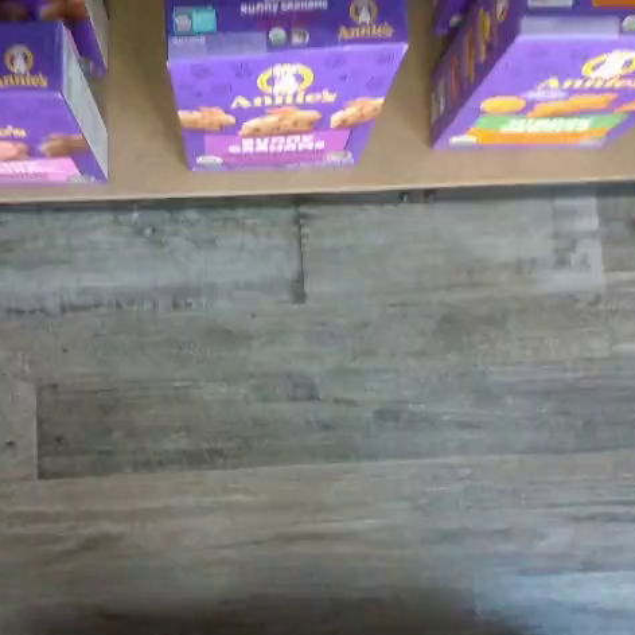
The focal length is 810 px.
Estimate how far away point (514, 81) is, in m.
0.525
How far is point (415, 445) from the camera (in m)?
0.701
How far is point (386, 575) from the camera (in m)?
0.687
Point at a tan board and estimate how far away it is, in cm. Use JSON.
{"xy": [147, 163], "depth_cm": 66.5}
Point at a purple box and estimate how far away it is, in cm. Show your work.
Pixel: (281, 82)
Opposite edges: (172, 84), (390, 84)
Apparent size = 390 - 172 = 218 px
Real size ~ 13.7 cm
Depth = focal length * real size / apparent size = 810 * 13.7 / 218 = 50.9 cm
